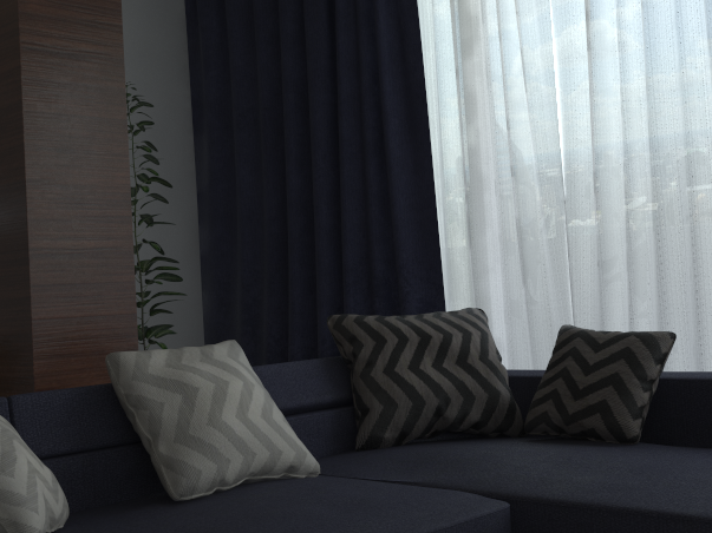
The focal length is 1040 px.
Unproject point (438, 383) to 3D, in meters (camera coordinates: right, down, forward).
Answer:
(0.26, 0.38, 3.37)

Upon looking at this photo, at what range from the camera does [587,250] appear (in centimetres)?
413

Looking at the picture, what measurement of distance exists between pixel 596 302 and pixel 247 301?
1.93 meters

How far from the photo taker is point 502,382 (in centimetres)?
347

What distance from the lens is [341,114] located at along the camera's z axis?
4.82 m

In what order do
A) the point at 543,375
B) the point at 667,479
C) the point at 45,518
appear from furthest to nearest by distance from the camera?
the point at 543,375, the point at 667,479, the point at 45,518

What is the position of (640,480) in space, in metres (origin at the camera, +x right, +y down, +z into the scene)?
(0.68, 0.51, 2.55)

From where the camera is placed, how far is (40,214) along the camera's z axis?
12.3ft

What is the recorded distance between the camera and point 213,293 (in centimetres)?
551

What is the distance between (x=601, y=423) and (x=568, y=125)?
1.45 m

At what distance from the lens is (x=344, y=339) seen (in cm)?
349

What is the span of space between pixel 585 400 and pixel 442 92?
5.99 feet

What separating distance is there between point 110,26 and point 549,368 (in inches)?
83.3

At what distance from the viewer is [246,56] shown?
17.4ft

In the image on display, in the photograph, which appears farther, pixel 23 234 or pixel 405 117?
pixel 405 117

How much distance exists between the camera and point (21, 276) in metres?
3.73

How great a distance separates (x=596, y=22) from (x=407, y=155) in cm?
104

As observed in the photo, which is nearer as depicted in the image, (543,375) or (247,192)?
(543,375)

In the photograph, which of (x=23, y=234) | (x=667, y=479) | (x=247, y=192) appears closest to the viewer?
(x=667, y=479)

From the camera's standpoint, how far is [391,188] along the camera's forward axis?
4640 millimetres

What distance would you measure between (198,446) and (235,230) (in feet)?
9.45

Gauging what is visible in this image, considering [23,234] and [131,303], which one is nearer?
[23,234]

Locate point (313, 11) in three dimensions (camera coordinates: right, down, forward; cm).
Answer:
(-20, -122, 495)
